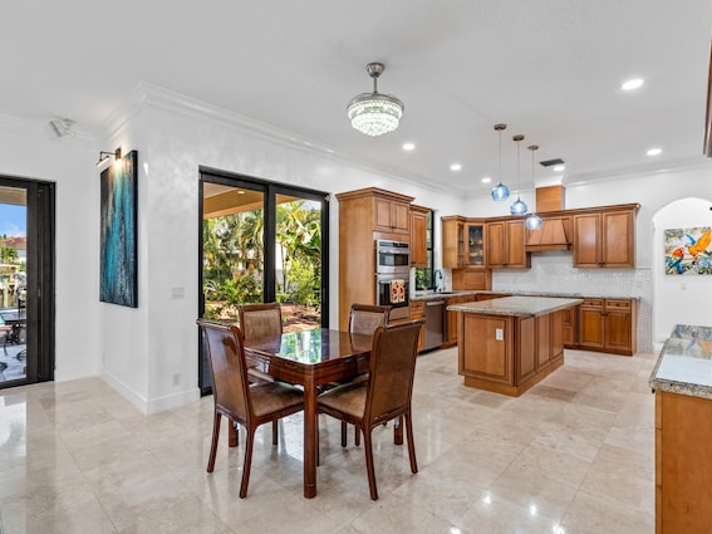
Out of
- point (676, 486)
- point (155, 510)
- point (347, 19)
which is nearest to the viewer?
point (676, 486)

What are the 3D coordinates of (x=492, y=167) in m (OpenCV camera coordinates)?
(2.17, -1.57, 6.39)

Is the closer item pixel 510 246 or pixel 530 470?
pixel 530 470

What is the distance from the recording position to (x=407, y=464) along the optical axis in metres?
2.68

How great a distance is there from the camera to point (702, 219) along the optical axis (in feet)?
21.4

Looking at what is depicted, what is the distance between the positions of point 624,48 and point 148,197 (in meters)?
4.02

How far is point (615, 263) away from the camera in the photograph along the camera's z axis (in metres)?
6.34

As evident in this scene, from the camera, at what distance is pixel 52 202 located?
449 cm

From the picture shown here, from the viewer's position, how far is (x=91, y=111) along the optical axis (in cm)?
401

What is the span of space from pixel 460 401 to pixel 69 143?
202 inches

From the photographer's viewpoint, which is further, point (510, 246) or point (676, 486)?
point (510, 246)

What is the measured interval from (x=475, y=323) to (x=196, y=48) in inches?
143

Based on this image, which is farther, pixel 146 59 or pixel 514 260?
pixel 514 260

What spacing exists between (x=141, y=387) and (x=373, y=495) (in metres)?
2.57

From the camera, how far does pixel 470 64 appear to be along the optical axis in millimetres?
3177

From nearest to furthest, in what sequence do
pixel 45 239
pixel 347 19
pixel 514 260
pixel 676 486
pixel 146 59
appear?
pixel 676 486, pixel 347 19, pixel 146 59, pixel 45 239, pixel 514 260

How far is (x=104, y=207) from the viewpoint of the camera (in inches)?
175

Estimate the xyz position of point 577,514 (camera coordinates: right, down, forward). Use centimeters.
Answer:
(118, 132, 215)

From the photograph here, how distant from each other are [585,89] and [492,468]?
129 inches

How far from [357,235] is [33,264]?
3724 mm

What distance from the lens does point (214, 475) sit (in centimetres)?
252

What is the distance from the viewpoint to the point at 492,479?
250 centimetres

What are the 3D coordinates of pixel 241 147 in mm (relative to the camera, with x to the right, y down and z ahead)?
(-1234, -1285, 4307)
